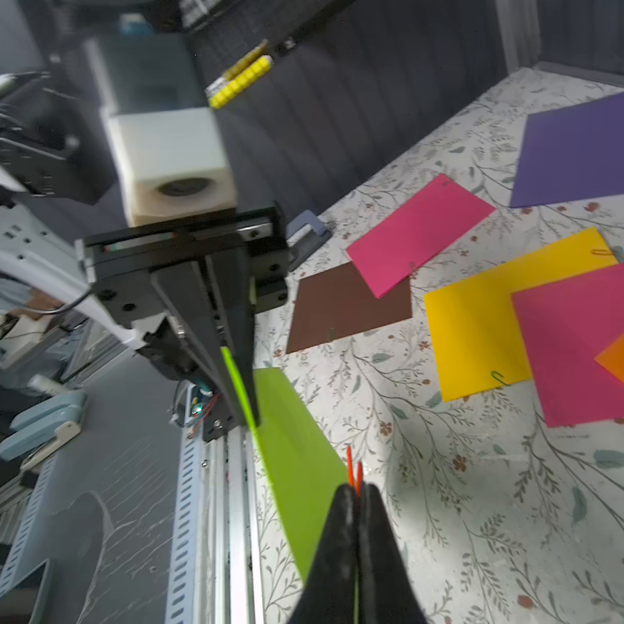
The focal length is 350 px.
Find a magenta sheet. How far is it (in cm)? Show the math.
Pixel: (444, 209)
Edges: (361, 274), (468, 191)
Size in the image = sqrt((468 - 361)^2 + (274 - 191)^2) = 135 px
Physical size: about 20.7 cm
Depth = focal length * physical size / size in the image = 350 * 20.7 / 135 = 53.7 cm
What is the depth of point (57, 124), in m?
0.22
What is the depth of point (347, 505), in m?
0.08
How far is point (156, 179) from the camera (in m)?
0.11
